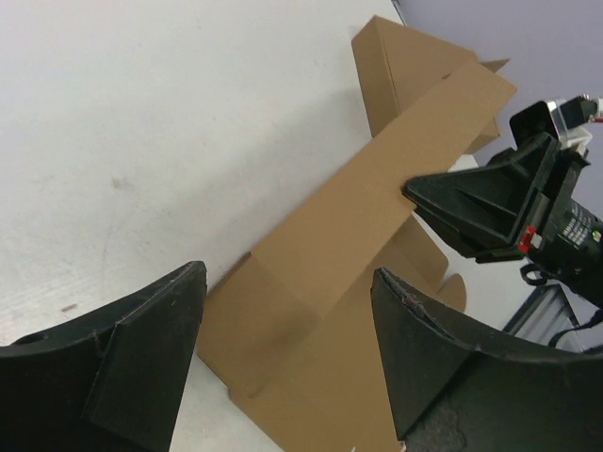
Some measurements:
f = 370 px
How big is the gap between the gripper tips and the box @ (287, 336)? about 7.2 cm
